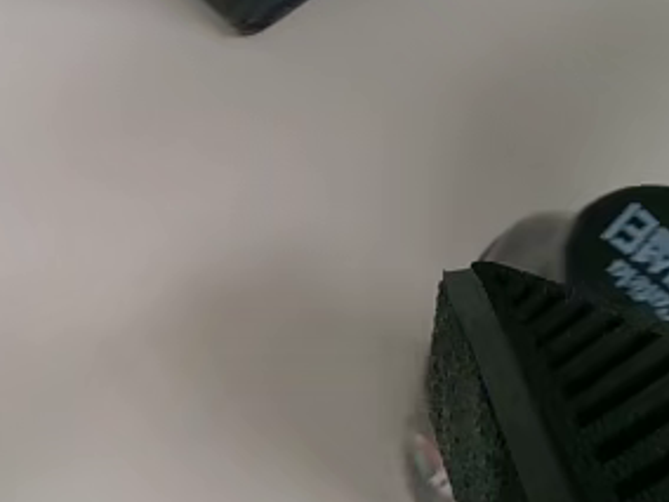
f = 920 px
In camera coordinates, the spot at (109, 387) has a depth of 323 millimetres.
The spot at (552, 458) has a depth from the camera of 89 millimetres.
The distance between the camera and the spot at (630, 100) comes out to 380 millimetres.
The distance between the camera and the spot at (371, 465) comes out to 318 millimetres.
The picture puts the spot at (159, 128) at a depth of 367 millimetres.
